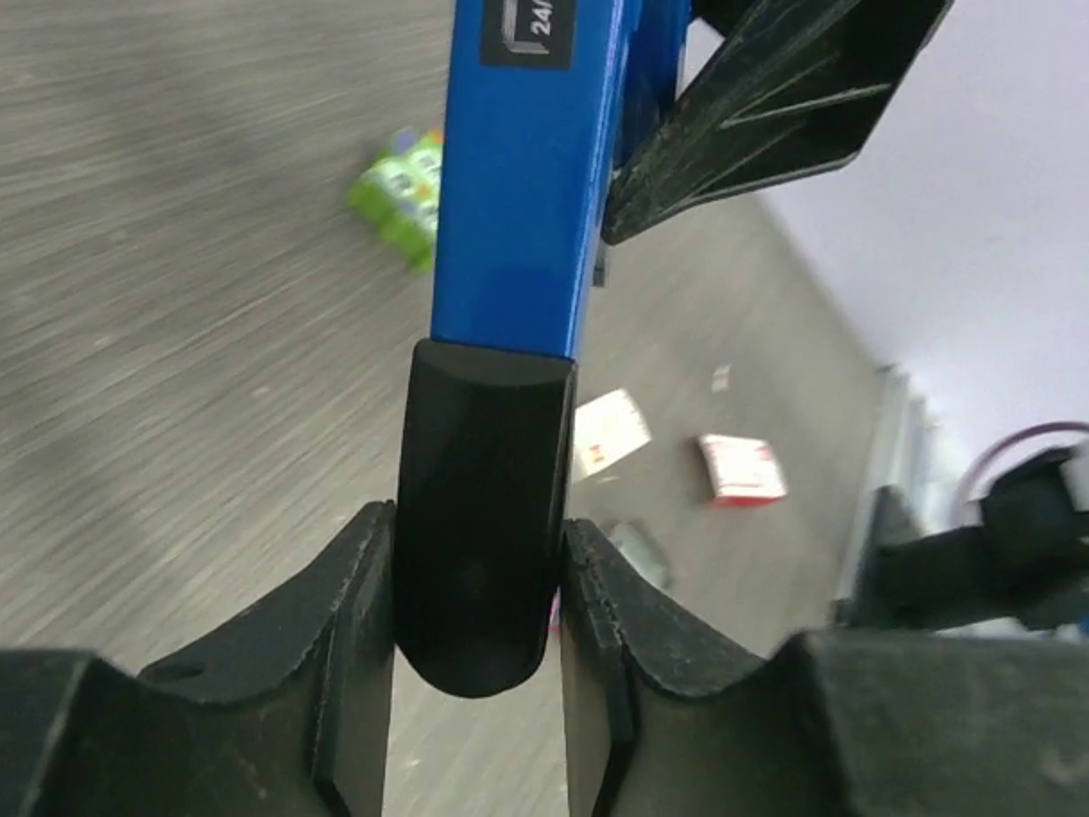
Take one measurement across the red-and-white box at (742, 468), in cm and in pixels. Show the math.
True size: about 4.0 cm
Edges: (742, 439), (742, 506)
Apparent size = 506 - 439 = 67 px
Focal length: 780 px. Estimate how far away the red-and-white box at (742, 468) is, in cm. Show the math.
Distance from the camera = focal length * true size / apparent size = 780 * 4.0 / 67 = 46.6 cm
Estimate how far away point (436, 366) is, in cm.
11.8
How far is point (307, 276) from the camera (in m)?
0.309
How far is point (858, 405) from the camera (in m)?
0.652
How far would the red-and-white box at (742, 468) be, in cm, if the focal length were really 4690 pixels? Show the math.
Distance from the camera = focal length * true size / apparent size = 4690 * 4.0 / 67 = 280.0 cm
